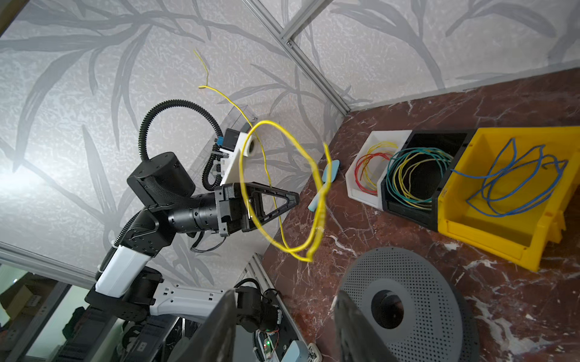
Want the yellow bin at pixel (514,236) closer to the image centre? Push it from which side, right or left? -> Right
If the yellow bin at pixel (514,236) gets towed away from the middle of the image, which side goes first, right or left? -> Right
